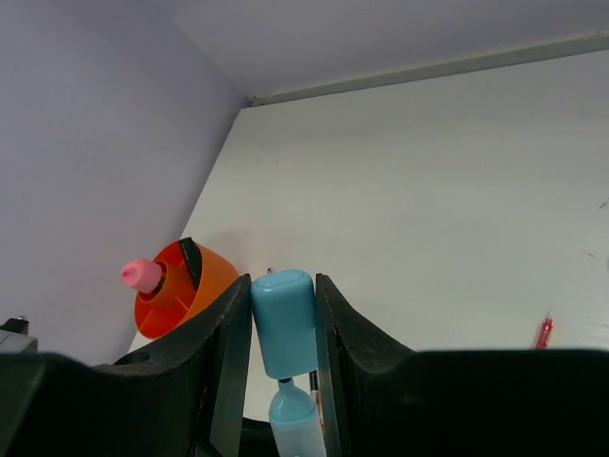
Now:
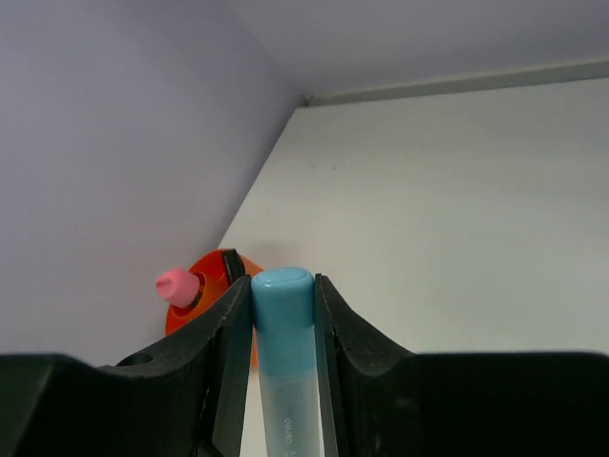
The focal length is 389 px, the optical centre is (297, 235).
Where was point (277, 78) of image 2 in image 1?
[220, 82]
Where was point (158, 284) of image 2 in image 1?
[124, 274]
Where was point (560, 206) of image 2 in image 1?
[455, 176]
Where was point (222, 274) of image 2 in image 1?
[181, 261]
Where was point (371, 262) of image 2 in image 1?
[312, 238]
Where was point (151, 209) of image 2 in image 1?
[111, 211]
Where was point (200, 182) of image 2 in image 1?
[156, 183]
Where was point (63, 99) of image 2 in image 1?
[17, 113]
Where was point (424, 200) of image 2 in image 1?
[353, 181]
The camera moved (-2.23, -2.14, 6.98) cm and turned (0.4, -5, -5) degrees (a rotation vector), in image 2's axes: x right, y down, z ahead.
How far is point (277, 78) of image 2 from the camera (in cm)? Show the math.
In image 1: (220, 82)
Lens distortion: small
Corrected for the turn = (220, 82) rotated by (-0.4, 5, 5) degrees = (268, 82)
Shift in x = 268 - 277 = -9 px, too small to triangulate
Estimated depth ~ 74.8 cm
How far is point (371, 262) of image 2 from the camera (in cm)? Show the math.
In image 1: (312, 238)
Lens distortion: small
Corrected for the turn = (312, 238) rotated by (-0.4, 5, 5) degrees = (346, 244)
Shift in x = 346 - 371 = -25 px
Pixels from centre = 346 - 297 = 49 px
Depth = (focal length * move right - pixels from centre * move ahead) / shift = (389 * (-2.23) - 49 * 6.98) / (-25) = (-867.47 - 342.02) / (-25) = -1209.49 / (-25) = 48.4 cm
